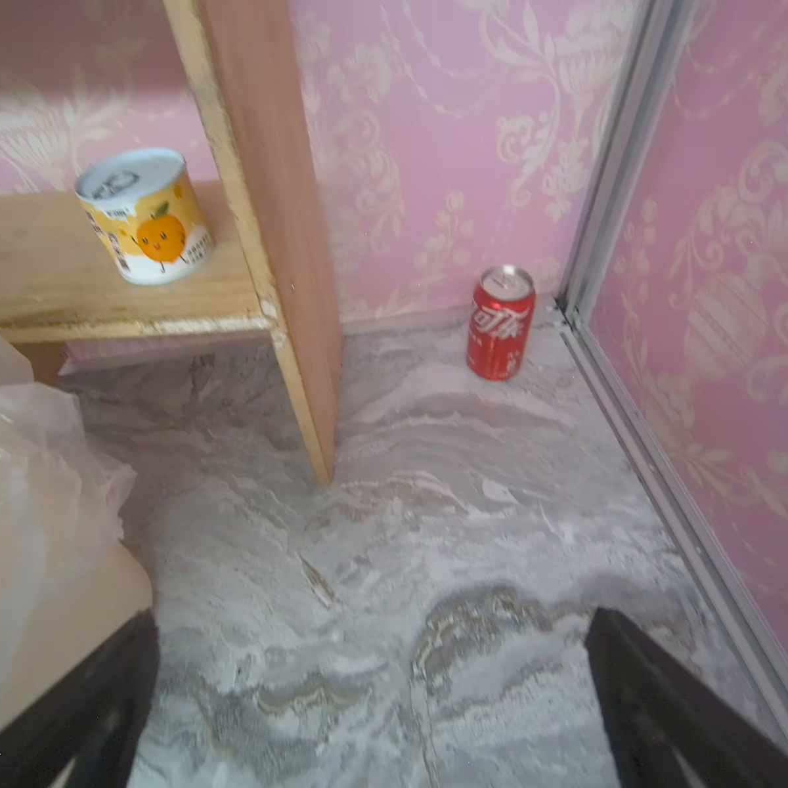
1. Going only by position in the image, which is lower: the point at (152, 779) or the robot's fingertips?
the point at (152, 779)
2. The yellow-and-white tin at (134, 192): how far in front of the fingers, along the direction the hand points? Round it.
25cm
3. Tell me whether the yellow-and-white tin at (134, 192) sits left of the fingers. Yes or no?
yes
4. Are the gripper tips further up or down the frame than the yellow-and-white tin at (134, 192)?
down
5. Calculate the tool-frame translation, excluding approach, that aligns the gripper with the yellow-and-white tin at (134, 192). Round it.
left by 16cm, up by 6cm
